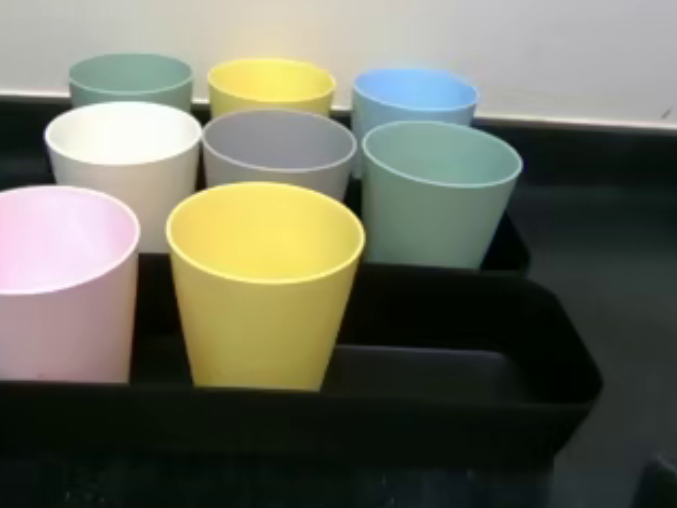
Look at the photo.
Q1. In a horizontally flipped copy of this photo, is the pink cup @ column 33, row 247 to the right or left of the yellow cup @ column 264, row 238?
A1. right

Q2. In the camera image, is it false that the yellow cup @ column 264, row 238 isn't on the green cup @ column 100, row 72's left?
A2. no

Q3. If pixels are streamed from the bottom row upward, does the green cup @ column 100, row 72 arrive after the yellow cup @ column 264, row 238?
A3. yes

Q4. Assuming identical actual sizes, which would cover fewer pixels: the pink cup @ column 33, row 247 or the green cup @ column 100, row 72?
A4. the green cup

